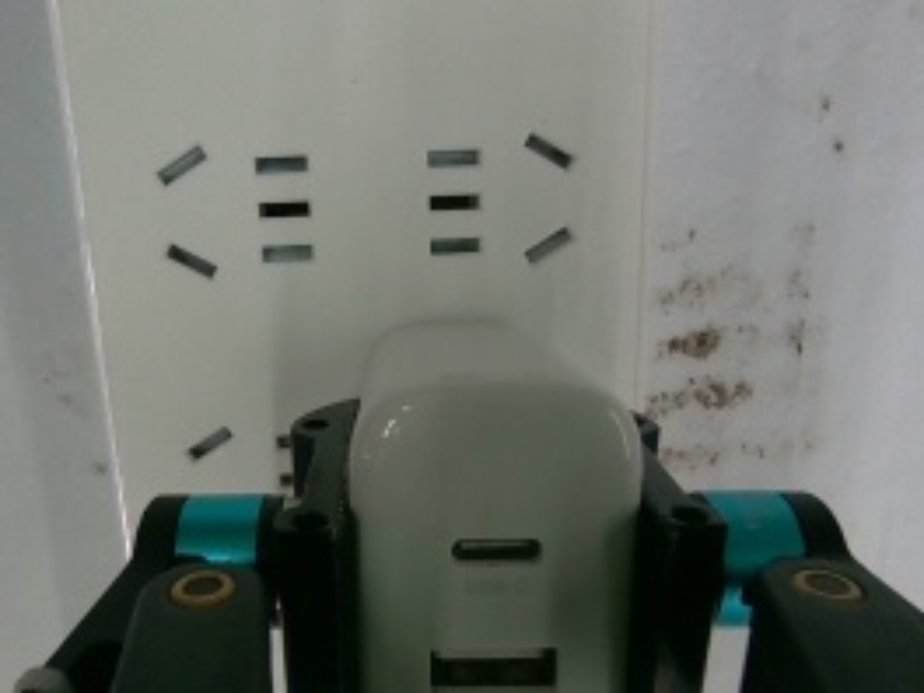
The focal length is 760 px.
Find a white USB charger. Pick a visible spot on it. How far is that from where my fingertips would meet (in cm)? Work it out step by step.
Where the fingertips would meet: pixel (447, 463), depth ≈ 11.2 cm
White USB charger: pixel (491, 526), depth ≈ 8.0 cm
Ahead = object depth − fingertip depth = 8.0 − 11.2 = -3.2 cm
Right of the fingertips ≈ 0.2 cm
Down from the fingertips ≈ 0.5 cm
Straight-line distance = √(ahead² + right² + down²) = √((-3.2)² + 0.2² + 0.5²) = 3.2 cm
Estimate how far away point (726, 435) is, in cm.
15.6
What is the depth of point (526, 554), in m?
0.081
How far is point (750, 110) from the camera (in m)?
0.140
